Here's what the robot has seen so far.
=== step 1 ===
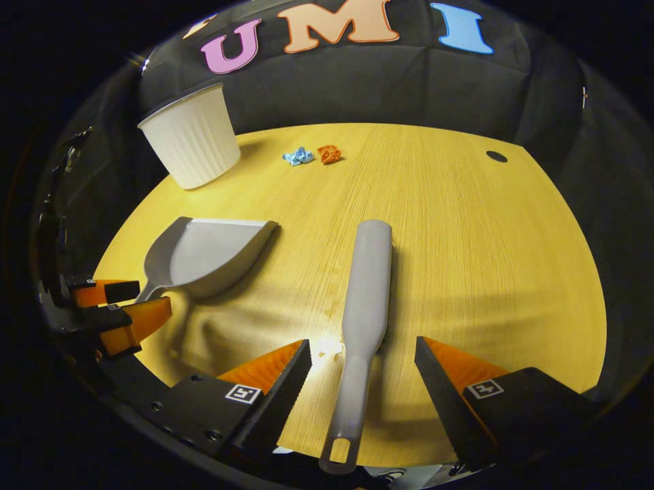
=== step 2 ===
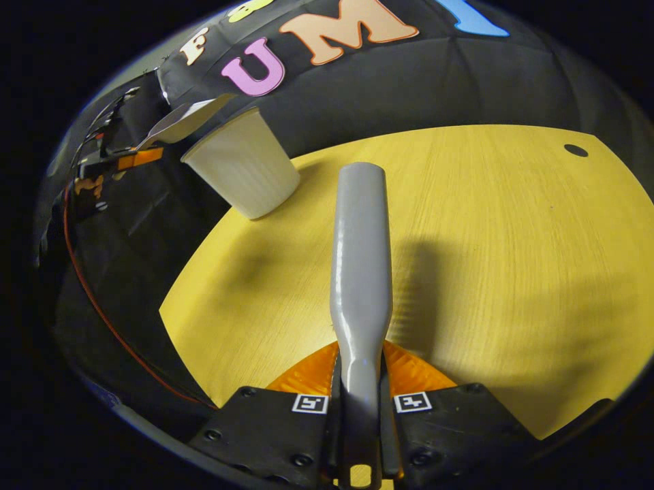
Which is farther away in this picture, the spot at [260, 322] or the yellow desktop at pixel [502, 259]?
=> the spot at [260, 322]
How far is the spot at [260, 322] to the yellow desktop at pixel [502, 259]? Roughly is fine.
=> about 0.27 m
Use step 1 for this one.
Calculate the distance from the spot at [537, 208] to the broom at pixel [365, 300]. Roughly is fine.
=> about 0.37 m
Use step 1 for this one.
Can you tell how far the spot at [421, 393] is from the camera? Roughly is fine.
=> about 0.14 m
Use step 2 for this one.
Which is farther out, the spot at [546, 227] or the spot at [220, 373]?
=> the spot at [220, 373]
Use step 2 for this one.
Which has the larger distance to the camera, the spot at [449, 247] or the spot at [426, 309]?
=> the spot at [449, 247]
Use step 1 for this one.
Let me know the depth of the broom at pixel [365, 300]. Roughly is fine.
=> about 0.17 m
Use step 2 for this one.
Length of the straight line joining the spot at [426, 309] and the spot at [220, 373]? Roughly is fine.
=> about 0.27 m
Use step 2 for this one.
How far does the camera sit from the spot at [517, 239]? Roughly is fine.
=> about 0.15 m
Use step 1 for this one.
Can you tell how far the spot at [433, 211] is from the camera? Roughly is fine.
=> about 0.28 m
